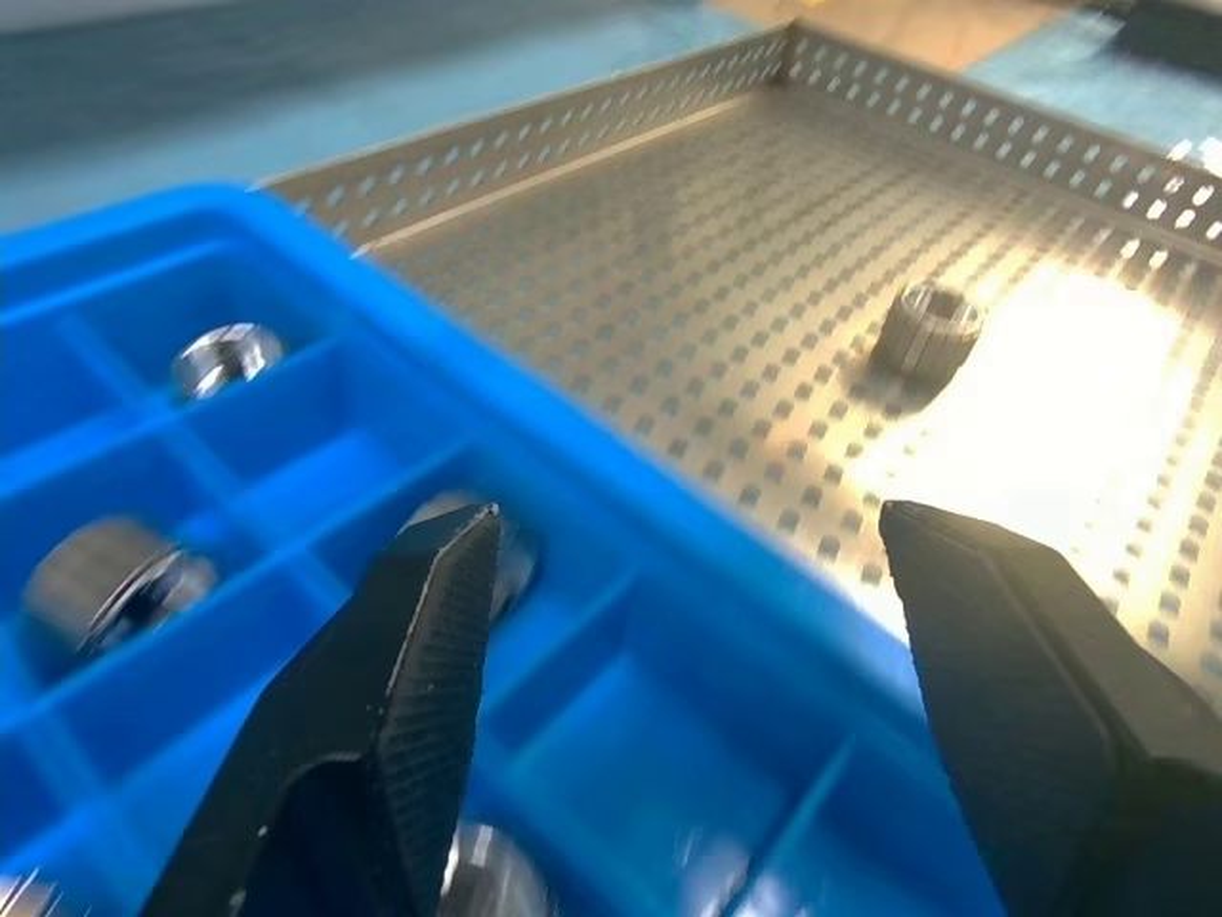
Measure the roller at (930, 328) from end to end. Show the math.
Real size ~ 3.7 cm
Edges: (907, 379), (949, 289)
Size in the image = sqrt((949 - 907)**2 + (379 - 289)**2) = 99 px
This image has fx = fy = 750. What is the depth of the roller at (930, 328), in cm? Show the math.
Depth = focal length * real size / size in the image = 750 * 3.7 / 99 = 28.0 cm
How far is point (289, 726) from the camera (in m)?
0.061
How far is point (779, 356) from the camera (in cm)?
29.4
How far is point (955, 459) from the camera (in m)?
0.263
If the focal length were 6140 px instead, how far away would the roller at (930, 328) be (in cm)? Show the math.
Depth = focal length * real size / size in the image = 6140 * 3.7 / 99 = 229.5 cm
